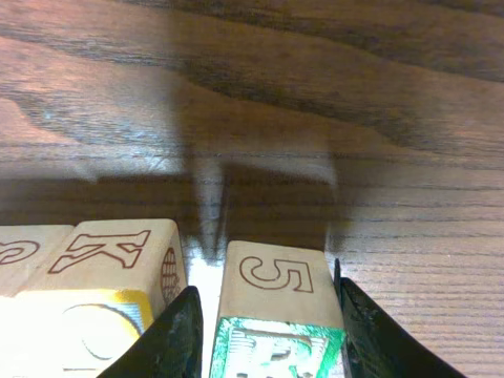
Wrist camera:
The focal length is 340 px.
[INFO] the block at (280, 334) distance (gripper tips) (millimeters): 17
